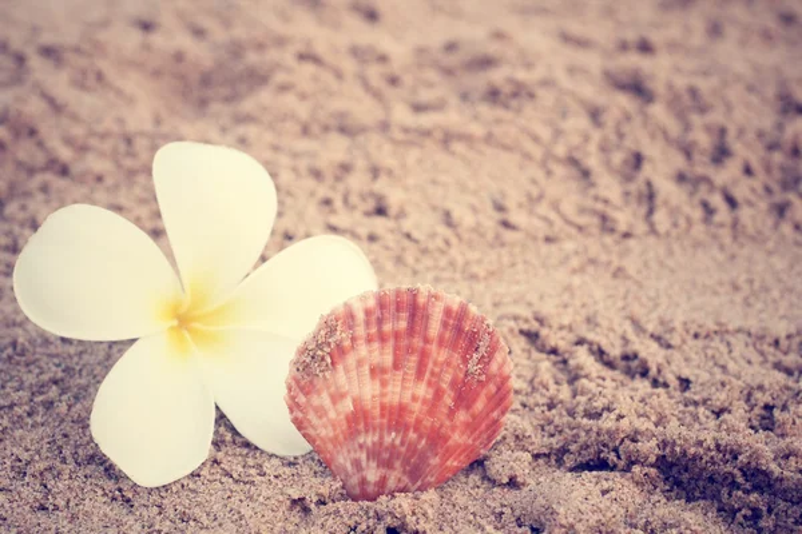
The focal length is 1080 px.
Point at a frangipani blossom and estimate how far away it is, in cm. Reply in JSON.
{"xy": [187, 310], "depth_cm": 22.8}
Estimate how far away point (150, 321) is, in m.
0.221
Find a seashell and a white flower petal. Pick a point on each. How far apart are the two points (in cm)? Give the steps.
Seashell: pixel (400, 389), depth ≈ 21.9 cm
White flower petal: pixel (298, 287), depth ≈ 23.1 cm
Offset in the image plane ≈ 3.0 cm
Depth offset = 23.1 − 21.9 = 1.2 cm
Distance = √(offset in the image plane² + depth offset²) = √(3.0² + 1.2²) = 3.2 cm
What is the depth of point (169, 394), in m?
0.217
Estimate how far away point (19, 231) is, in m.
0.289
